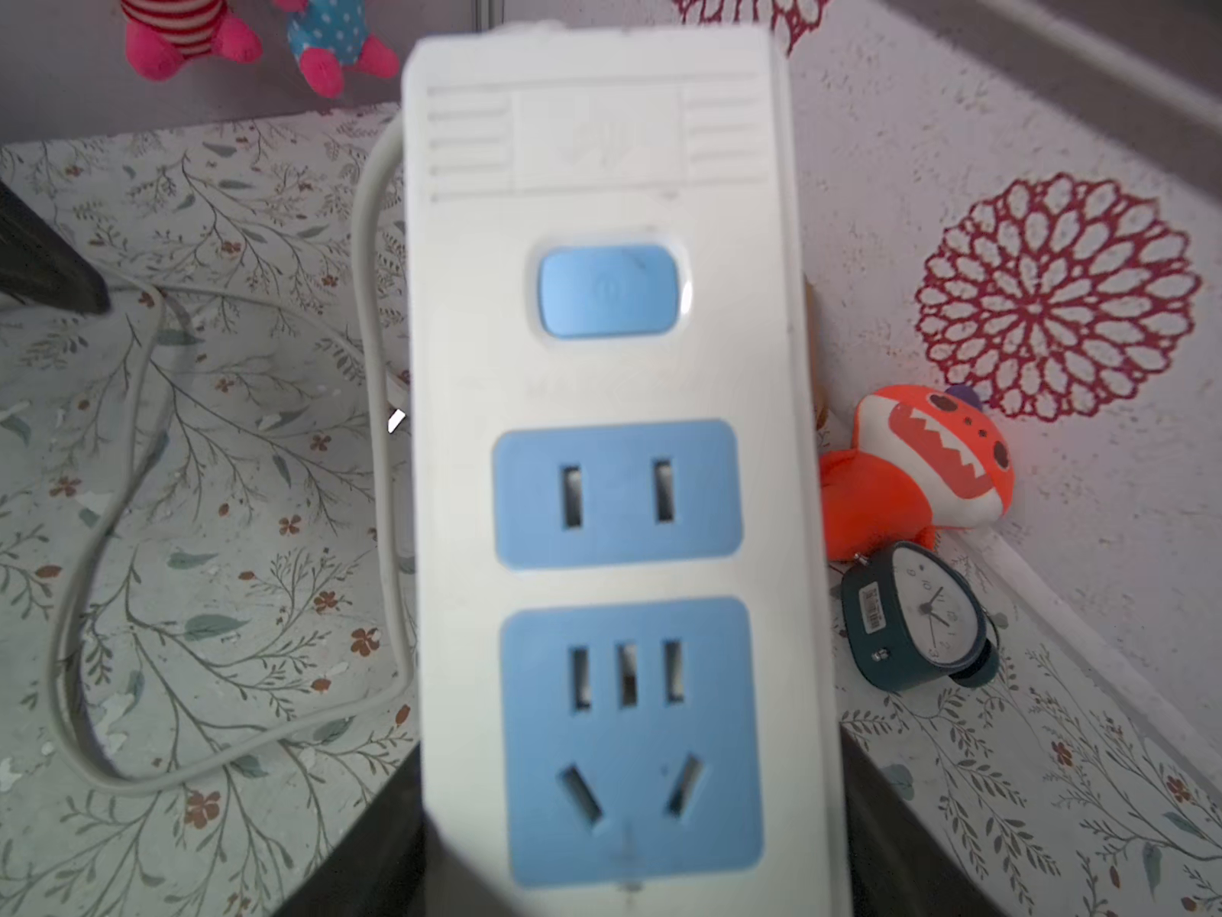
> How long is it, the blue switch at (608, 288), in millimetres? Digits only.
21
> To grasp the blue switch at (608, 288), what opening width is needed, in millimetres? Digits only.
13
> Distance, the power strip at (633, 743) to the blue switch at (608, 288), in millimetres? Digits only.
59
